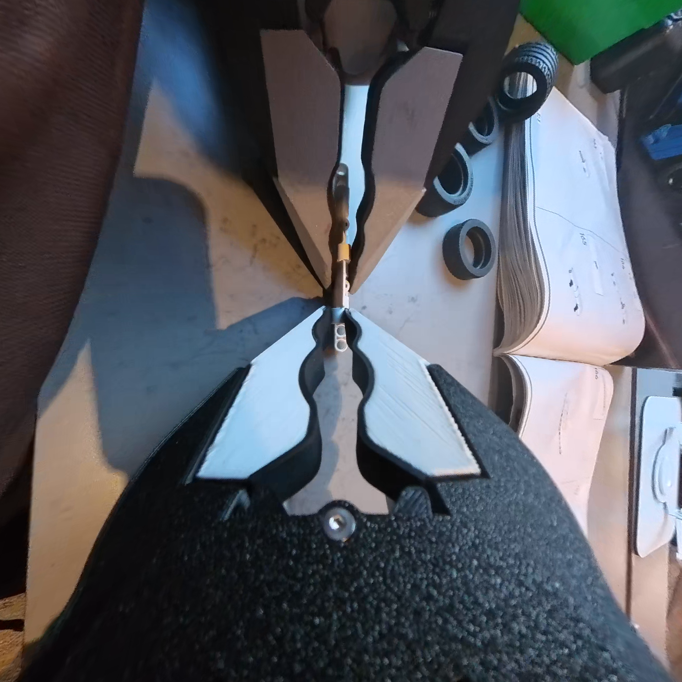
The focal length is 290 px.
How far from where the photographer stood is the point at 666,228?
31.0 centimetres

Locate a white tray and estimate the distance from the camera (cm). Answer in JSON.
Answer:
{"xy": [660, 480], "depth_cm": 41.9}

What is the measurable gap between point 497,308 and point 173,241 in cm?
23.8

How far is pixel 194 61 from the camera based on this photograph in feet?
0.43

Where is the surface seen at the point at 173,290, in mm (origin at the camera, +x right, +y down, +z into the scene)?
(-76, -23, 129)

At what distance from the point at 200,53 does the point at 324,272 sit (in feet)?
0.38

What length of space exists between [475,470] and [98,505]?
0.14 meters

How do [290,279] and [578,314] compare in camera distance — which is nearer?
[290,279]

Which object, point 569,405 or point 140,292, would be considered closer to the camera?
point 140,292

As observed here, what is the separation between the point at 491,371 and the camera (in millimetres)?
240

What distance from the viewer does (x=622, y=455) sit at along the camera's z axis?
1.225 ft

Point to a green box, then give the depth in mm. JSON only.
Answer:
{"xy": [590, 26], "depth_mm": 258}

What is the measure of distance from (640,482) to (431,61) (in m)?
0.57

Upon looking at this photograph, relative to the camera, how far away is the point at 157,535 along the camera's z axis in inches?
2.10

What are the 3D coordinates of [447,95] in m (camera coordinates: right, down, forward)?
(0.037, -0.085, 0.099)

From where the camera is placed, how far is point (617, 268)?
288 mm

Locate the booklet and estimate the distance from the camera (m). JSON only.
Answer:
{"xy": [572, 258], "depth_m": 0.237}

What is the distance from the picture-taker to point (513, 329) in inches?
8.97

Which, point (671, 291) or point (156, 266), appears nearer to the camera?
point (156, 266)

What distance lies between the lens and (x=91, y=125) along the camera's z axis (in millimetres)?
78
